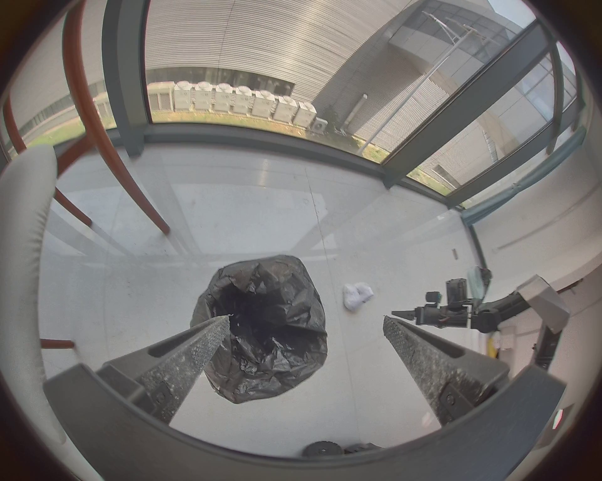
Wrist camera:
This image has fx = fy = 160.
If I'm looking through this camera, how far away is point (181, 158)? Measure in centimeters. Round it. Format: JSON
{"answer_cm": 57}
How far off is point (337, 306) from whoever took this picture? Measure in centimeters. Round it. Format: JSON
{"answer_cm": 61}
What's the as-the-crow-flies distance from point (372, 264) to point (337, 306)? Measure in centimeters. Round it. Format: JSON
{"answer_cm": 30}
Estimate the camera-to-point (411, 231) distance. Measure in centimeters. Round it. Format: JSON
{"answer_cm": 106}
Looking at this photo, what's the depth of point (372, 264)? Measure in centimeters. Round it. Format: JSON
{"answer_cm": 77}
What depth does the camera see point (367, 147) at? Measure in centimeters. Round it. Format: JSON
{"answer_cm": 91}
